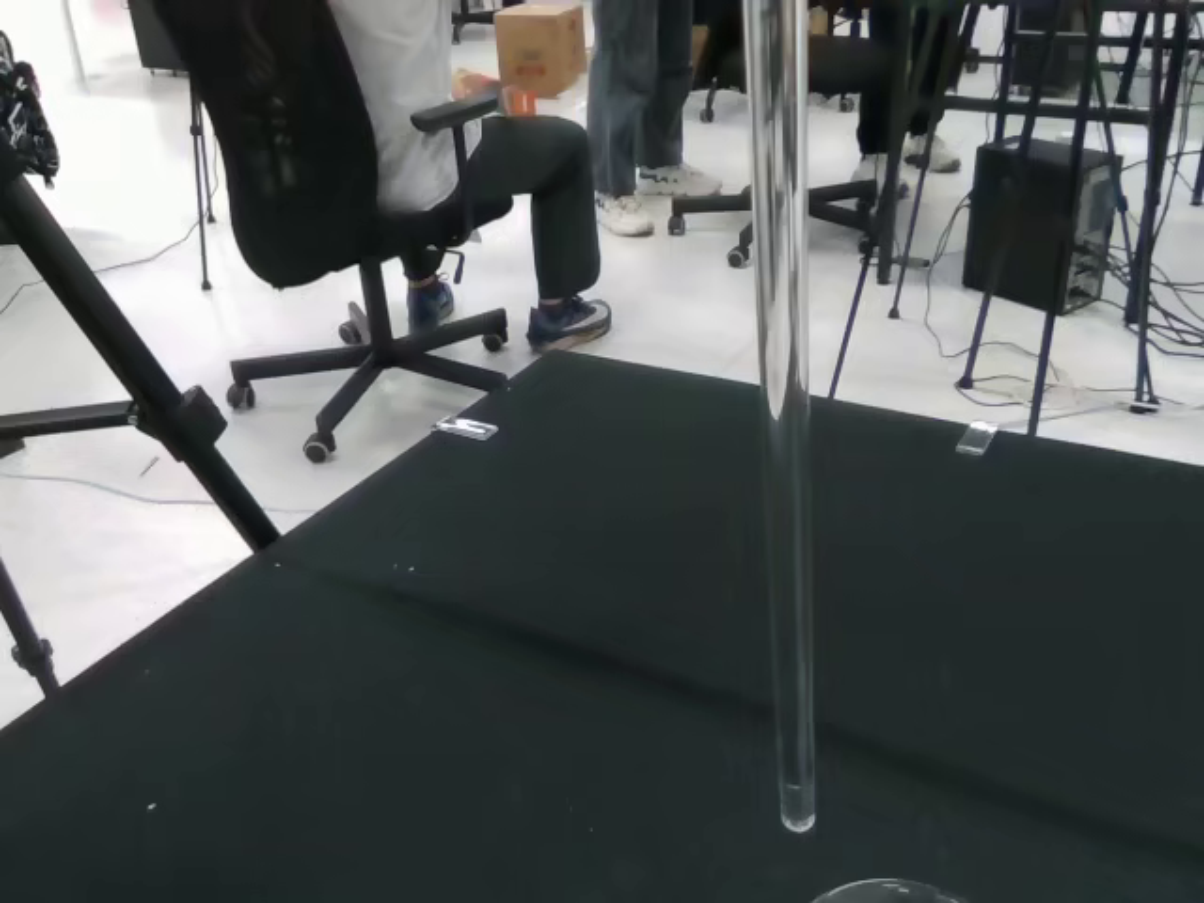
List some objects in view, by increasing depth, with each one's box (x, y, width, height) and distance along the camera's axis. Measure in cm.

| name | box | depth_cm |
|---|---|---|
| black tripod | [0, 141, 278, 551] | 65.7 |
| clear plastic clip | [956, 421, 43, 36] | 75.6 |
| clear plastic clip | [433, 418, 66, 24] | 79.6 |
| black office chair | [156, 0, 356, 463] | 173.4 |
| black computer tower | [963, 137, 153, 177] | 244.3 |
| black office chair | [668, 4, 241, 280] | 282.7 |
| brown cardboard box | [495, 4, 92, 94] | 404.0 |

